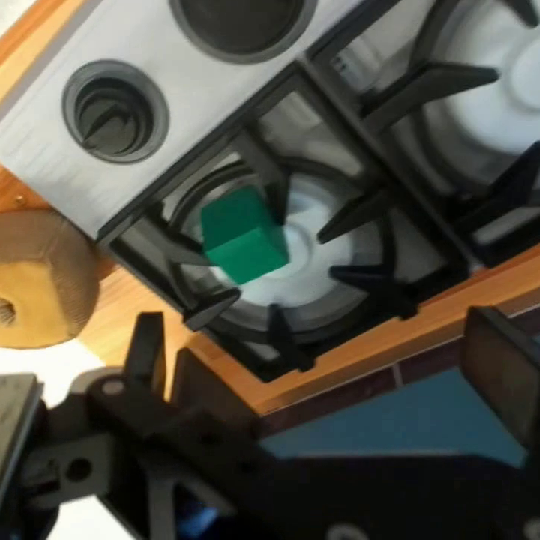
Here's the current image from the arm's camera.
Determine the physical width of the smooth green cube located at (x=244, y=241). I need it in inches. 1.3 inches
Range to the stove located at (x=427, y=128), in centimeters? 22.5 centimeters
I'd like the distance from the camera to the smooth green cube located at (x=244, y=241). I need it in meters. 0.241 meters
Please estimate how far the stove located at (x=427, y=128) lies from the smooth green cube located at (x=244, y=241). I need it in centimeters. 8.8 centimeters
